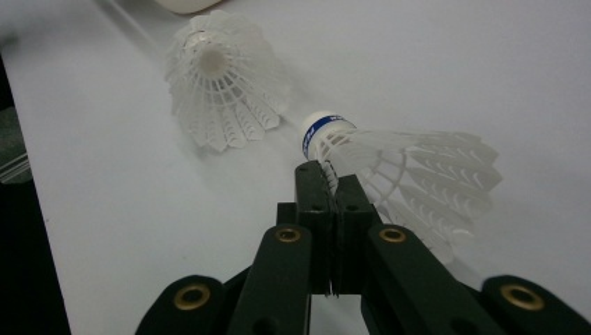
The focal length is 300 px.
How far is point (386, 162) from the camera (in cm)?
11.8
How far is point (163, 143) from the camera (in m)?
0.190
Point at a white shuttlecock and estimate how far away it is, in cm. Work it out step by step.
Location: (226, 77)
Endpoints: (173, 109), (272, 52)
Size in pixels = √((272 − 173)² + (109 − 52)²) = 114 px
Real size ≈ 6.8 cm
Depth = focal length × real size ÷ size in pixels = 300 × 6.8 ÷ 114 = 17.9 cm
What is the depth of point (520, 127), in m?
0.159
